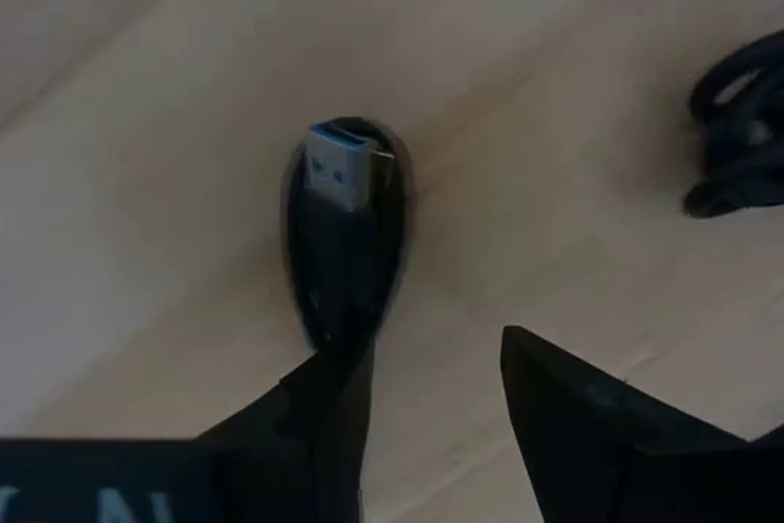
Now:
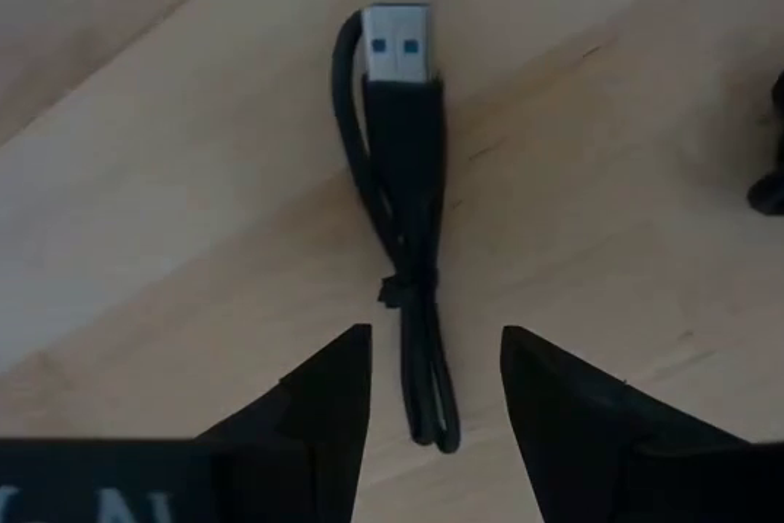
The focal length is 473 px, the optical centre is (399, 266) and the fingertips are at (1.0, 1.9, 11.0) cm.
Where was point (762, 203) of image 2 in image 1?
[699, 209]
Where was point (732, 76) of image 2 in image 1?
[648, 88]
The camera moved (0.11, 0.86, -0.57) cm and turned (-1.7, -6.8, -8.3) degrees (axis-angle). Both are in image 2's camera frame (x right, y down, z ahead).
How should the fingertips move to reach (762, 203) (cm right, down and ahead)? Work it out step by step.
In image 1: (699, 209)
Lens distortion: small
With the camera's turn undone = (699, 209) rotated by (1.7, 6.8, 8.3) degrees = (792, 241)
Shift in y = 241 - 203 = 38 px
Pixels from centre = 241 - 266 = -25 px
Depth = (focal length × move down - pixels from centre × move ahead) / shift = (473 × 0.86 - (-25) × (-0.57)) / 38 = (406.78 - 14.25) / 38 = 392.53 / 38 = 10.3 cm
Right of the camera = (x - centre x) × depth / focal length = (762 - 399) × 10.3 / 473 = 7.9 cm
Down from the camera = (y - centre y) × depth / focal length = (203 - 266) × 10.3 / 473 = -1.4 cm
From the fingertips = (right, down, depth) - fingertips = (7.9, -1.4, 10.3) - (1.0, 1.9, 11.0) = (6.9, -3.3, -0.7) cm
Would the fingertips close on that exact spot? no
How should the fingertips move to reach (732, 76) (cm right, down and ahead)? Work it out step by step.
In image 1: (648, 88)
Lens distortion: small
With the camera's turn undone = (648, 88) rotated by (1.7, 6.8, 8.3) degrees = (755, 103)
Shift in y = 103 - 76 = 27 px
Pixels from centre = 103 - 266 = -163 px
Depth = (focal length × move down - pixels from centre × move ahead) / shift = (473 × 0.86 - (-163) × (-0.57)) / 27 = (406.78 - 92.91) / 27 = 313.87 / 27 = 11.6 cm
Right of the camera = (x - centre x) × depth / focal length = (732 - 399) × 11.6 / 473 = 8.2 cm
Down from the camera = (y - centre y) × depth / focal length = (76 - 266) × 11.6 / 473 = -4.7 cm
From the fingertips = (right, down, depth) - fingertips = (8.2, -4.7, 11.6) - (1.0, 1.9, 11.0) = (7.2, -6.6, 0.6) cm
Would the fingertips close on that exact spot? no
